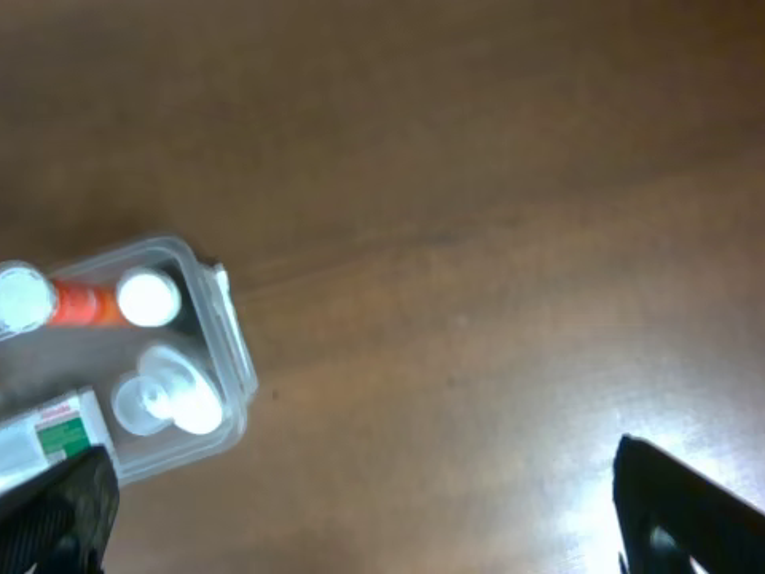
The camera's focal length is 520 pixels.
How far must I push the gripper forward so the fingertips line up with the white cap at (149,297)?
18.9 centimeters
How far should you strafe to line up with the white cap at (149,297)?
left: 11.1 centimeters
